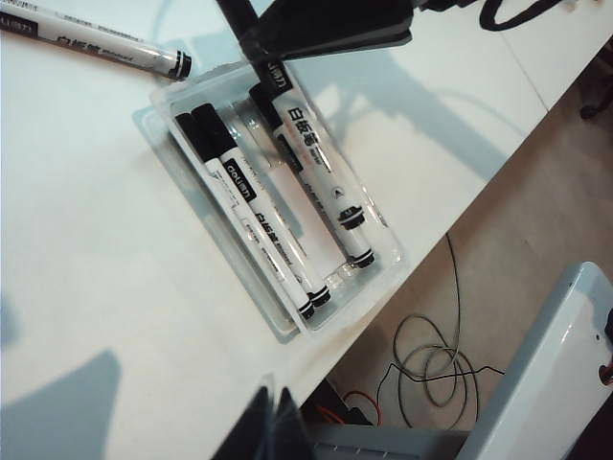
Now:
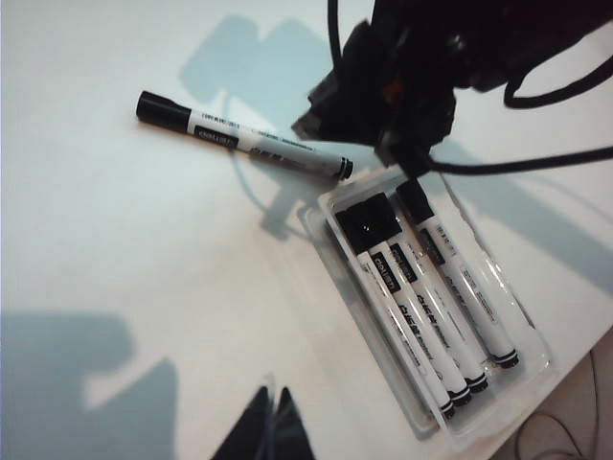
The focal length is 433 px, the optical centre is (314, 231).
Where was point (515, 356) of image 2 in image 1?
[371, 255]
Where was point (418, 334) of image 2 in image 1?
[276, 241]
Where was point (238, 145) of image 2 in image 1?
[40, 32]
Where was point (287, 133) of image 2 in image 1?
[107, 20]
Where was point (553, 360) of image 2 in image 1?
[404, 255]
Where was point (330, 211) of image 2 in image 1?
[169, 112]
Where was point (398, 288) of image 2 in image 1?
[254, 196]
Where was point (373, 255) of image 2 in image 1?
[224, 162]
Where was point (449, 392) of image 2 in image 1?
[309, 293]
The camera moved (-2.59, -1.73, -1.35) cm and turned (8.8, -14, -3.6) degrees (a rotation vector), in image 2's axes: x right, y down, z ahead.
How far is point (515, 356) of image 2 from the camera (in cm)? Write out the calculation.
In image 1: (371, 255)
Lens distortion: small
Without the rotation = (371, 255) rotated by (-8.8, 14, 3.6) degrees = (483, 334)
Disparity in x = 483 - 515 = -32 px
Pixels from centre = 483 - 314 = 169 px
Depth = (focal length · move right - pixels from centre · move ahead) / disparity = (433 · (-2.59) - 169 · (-1.35)) / (-32) = (-1121.47 - (-228.15)) / (-32) = -893.32 / (-32) = 27.9 cm
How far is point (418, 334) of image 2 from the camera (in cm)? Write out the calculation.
In image 1: (276, 241)
Lens distortion: small
Without the rotation = (276, 241) rotated by (-8.8, 14, 3.6) degrees = (380, 310)
Disparity in x = 380 - 418 = -38 px
Pixels from centre = 380 - 314 = 66 px
Depth = (focal length · move right - pixels from centre · move ahead) / disparity = (433 · (-2.59) - 66 · (-1.35)) / (-38) = (-1121.47 - (-89.1)) / (-38) = -1032.37 / (-38) = 27.2 cm
